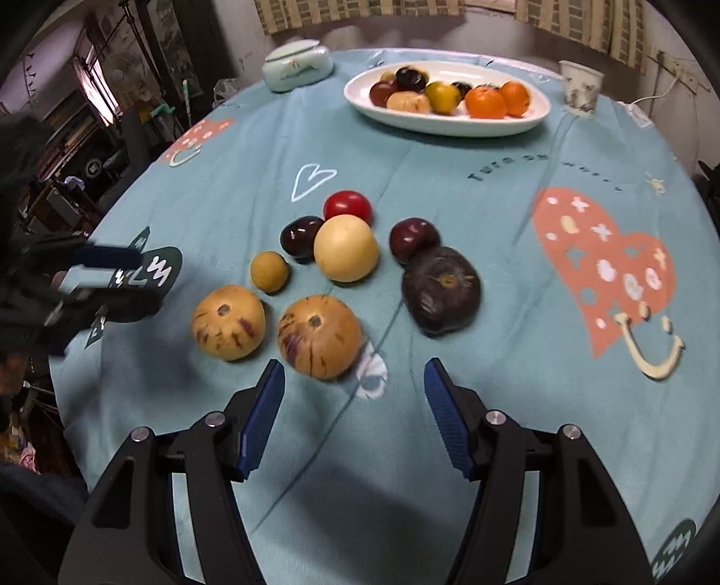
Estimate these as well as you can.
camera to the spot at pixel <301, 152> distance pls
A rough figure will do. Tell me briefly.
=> Its depth is about 26 cm.
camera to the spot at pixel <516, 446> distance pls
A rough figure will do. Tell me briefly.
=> Its depth is about 6 cm.
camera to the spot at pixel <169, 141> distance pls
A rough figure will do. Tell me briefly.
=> Its depth is about 191 cm.
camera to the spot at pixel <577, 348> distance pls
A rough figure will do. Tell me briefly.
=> Its depth is about 12 cm.
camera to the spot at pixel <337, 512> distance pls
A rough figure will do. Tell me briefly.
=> Its depth is about 10 cm.
